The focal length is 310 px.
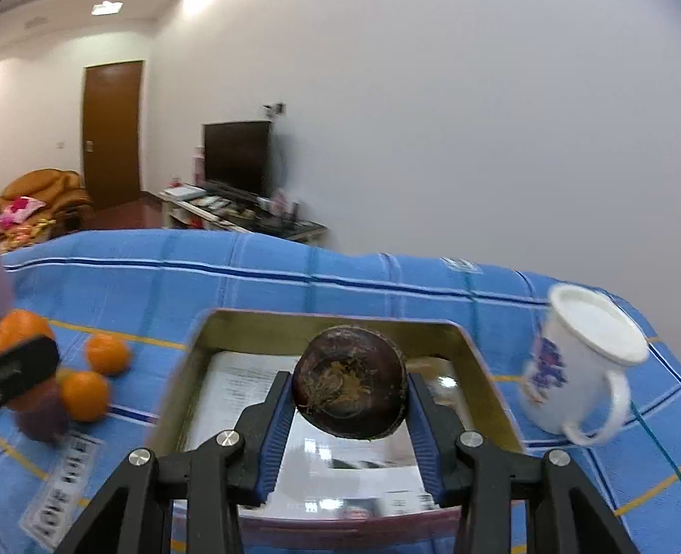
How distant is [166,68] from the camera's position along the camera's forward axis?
2.504m

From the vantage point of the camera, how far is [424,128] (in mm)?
1109

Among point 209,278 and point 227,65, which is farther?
point 227,65

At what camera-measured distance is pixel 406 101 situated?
1.116m

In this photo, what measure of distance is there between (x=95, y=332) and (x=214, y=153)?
1.986 meters

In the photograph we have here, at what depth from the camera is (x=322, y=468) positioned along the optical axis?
0.159m

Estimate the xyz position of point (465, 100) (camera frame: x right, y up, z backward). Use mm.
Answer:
(468, 681, -958)

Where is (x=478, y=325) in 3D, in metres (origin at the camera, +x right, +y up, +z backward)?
(0.130, -0.044, -0.265)

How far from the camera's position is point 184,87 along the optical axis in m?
2.282

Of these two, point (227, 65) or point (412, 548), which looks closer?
point (412, 548)

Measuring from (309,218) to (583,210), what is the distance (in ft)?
4.378

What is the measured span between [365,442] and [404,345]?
9.1 centimetres

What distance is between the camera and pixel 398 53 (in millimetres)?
1055

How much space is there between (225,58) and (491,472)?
8.573 feet

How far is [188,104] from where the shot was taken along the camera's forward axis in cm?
228.9

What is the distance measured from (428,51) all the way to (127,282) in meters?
1.308

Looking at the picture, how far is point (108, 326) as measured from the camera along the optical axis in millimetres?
241

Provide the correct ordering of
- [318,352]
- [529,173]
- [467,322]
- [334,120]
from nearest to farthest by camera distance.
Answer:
[318,352] → [467,322] → [529,173] → [334,120]

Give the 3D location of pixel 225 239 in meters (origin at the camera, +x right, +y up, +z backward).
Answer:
(-0.119, 0.040, -0.300)

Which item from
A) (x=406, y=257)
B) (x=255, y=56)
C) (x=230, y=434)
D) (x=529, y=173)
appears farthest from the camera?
(x=255, y=56)

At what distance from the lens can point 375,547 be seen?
11.5 cm

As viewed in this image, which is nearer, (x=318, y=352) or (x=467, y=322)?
(x=318, y=352)

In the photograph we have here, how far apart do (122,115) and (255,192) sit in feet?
10.687
